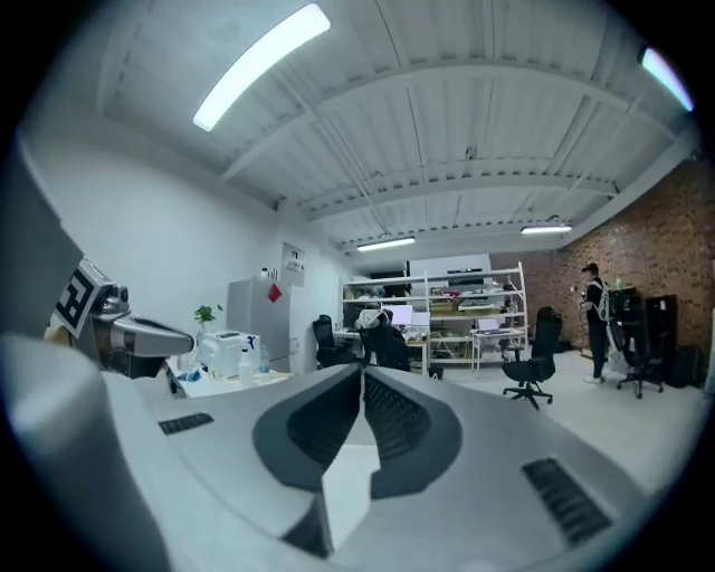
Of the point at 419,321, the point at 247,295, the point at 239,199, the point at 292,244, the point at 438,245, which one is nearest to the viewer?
the point at 247,295

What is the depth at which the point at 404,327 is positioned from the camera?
9.130 feet

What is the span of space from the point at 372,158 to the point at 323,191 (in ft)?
2.91

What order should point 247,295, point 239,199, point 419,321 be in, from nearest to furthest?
point 247,295 → point 239,199 → point 419,321

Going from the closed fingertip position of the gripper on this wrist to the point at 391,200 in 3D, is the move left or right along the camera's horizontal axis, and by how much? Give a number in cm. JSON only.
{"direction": "right", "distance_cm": 45.7}

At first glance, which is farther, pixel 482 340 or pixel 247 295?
pixel 482 340

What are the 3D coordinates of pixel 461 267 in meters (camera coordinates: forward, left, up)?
(4.685, -3.172, 0.527)

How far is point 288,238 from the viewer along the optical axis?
227.7 cm

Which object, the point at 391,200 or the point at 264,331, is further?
the point at 391,200

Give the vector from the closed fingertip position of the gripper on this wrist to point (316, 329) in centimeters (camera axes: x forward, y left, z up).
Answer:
(246.9, 67.0, -65.6)

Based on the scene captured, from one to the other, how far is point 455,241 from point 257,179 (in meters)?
3.93

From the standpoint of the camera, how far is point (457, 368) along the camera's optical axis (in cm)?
269.0

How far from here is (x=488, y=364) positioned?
2.57 m

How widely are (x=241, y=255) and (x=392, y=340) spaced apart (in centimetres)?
209.9

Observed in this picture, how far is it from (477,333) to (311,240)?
10.685ft

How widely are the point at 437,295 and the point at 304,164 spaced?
9.962 ft

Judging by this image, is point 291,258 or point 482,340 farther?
point 482,340

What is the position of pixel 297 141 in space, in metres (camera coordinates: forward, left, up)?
(1.362, 0.637, 1.486)

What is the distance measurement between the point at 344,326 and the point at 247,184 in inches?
119.52

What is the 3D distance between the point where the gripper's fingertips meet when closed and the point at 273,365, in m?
1.81

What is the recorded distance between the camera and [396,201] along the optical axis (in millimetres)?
2172

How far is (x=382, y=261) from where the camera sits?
418.9cm

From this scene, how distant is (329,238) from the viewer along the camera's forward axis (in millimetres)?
3677

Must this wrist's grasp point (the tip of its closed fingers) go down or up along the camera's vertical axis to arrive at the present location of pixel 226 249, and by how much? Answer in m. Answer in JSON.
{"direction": "up", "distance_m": 0.451}

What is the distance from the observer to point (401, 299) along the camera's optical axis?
3.31m

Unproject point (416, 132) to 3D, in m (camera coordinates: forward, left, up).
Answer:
(1.257, -0.558, 1.495)

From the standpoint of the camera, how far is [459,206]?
241.5cm
